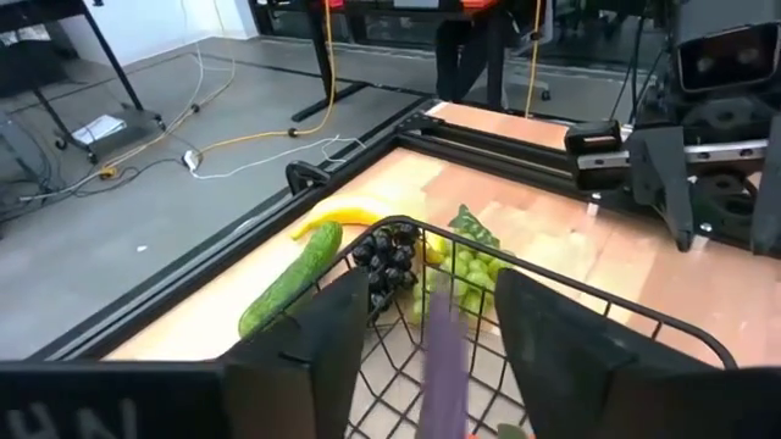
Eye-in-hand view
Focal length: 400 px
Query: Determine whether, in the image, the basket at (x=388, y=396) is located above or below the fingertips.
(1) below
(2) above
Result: 1
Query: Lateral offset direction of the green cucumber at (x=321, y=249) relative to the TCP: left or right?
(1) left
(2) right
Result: 1
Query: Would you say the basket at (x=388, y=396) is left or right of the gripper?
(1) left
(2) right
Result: 1
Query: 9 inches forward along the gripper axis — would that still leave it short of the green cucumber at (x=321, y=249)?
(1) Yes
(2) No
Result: 1
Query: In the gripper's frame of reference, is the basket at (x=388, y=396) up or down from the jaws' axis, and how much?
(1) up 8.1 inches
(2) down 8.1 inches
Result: 2
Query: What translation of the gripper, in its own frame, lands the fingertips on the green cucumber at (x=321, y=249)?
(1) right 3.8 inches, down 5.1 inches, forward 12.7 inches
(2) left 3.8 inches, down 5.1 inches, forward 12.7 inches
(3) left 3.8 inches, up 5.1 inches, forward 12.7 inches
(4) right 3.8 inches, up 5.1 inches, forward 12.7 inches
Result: 2
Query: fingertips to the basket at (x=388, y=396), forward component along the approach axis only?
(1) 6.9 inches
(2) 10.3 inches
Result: 1
